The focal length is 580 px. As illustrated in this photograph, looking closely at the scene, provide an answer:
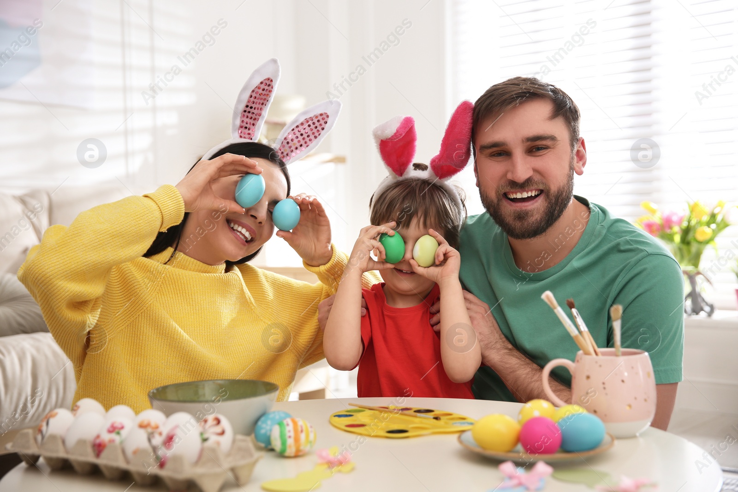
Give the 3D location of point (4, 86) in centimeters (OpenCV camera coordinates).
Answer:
(-145, -63, 232)

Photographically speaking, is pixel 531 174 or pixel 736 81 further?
pixel 736 81

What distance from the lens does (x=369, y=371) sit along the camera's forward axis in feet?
4.09

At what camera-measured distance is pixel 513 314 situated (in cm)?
121

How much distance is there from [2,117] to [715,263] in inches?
125

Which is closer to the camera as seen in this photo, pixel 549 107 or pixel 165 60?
pixel 549 107

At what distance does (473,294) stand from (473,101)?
8.48 feet

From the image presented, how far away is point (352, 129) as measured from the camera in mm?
3705

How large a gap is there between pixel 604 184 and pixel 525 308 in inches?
79.7

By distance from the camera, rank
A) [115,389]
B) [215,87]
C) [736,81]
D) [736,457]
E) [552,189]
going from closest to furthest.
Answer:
1. [115,389]
2. [552,189]
3. [736,457]
4. [736,81]
5. [215,87]

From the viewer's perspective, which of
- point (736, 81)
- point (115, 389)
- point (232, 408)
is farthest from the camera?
point (736, 81)

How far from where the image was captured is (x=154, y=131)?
2920mm

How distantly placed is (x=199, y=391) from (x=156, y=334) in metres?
0.41

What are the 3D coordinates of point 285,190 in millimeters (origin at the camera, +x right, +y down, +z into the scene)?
(-184, -123, 1283)

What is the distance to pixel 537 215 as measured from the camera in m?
1.25

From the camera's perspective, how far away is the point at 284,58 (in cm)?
371

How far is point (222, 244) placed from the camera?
119cm

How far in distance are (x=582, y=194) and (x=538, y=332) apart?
2.02m

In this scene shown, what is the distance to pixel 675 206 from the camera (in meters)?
2.86

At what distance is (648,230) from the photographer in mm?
2629

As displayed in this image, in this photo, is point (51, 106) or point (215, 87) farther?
point (215, 87)

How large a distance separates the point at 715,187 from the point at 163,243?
257 cm

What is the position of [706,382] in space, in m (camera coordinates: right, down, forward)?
(1.38, 0.56, 2.39)
